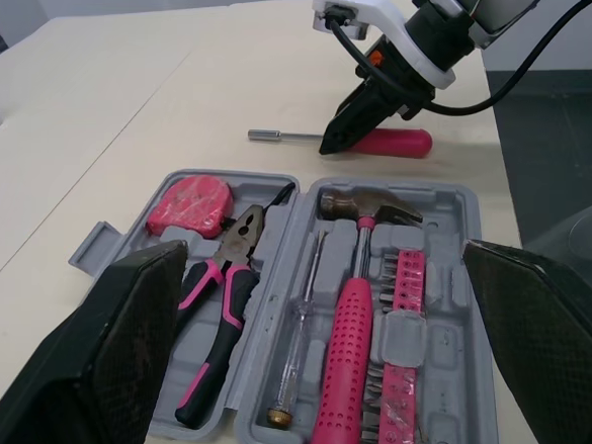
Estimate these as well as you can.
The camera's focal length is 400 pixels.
1. Is it pixel column 399, row 96 or the slim screwdriver located at column 298, row 350 that's closer to the camera?
The slim screwdriver located at column 298, row 350.
2. pixel column 267, row 179 further from lens than pixel column 399, row 20
Answer yes or no.
Yes.
3. Tell me which of pixel column 472, row 368 and pixel column 466, row 20 is more distant from the lens.
Pixel column 466, row 20.
4. Figure out whether pixel column 114, row 116 or pixel column 18, row 351 is nearer the camera.
Pixel column 18, row 351.
